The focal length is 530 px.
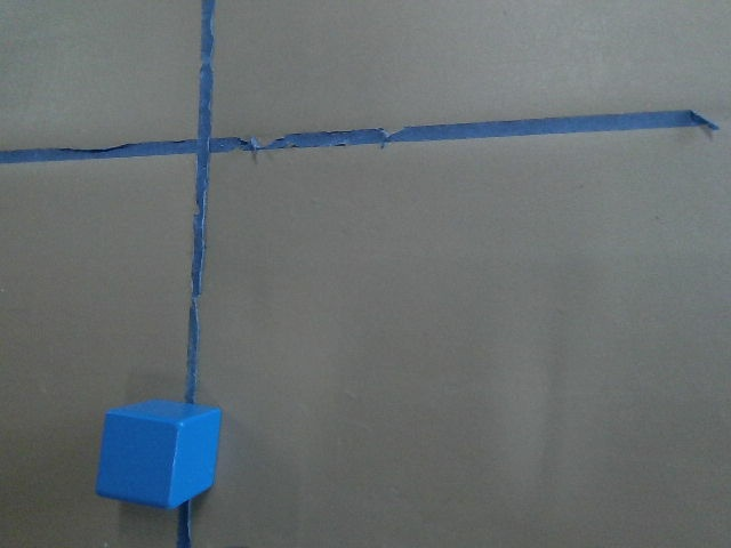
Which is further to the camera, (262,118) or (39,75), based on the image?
(39,75)

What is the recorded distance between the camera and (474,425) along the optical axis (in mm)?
315

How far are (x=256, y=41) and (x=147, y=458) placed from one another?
277 mm

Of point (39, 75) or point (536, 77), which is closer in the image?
point (536, 77)

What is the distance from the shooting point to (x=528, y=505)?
1.001 feet

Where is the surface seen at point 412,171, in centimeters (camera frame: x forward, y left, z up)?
(33.5, -2.9, 6.4)

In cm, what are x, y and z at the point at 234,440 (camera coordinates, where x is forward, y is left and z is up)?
(34.2, 8.6, -10.9)

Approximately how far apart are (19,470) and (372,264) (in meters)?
0.290

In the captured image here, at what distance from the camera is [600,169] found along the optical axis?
31.4 cm

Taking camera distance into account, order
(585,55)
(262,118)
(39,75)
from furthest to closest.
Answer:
(39,75) > (262,118) > (585,55)

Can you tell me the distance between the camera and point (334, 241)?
13.44 inches

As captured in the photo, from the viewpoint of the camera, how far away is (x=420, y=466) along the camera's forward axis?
318 mm

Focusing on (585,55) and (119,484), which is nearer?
(119,484)

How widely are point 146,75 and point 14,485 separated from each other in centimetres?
30.6

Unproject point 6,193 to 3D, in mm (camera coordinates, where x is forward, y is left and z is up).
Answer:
(393, 270, 59)

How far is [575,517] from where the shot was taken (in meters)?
0.300

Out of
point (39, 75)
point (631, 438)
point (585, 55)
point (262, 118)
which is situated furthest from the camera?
point (39, 75)

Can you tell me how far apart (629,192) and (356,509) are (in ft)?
0.823

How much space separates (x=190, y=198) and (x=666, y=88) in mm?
308

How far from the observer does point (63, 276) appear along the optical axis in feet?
1.240

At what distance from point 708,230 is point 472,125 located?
0.149 m

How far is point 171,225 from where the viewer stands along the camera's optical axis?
36.5 centimetres

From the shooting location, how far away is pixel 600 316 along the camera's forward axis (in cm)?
30.7
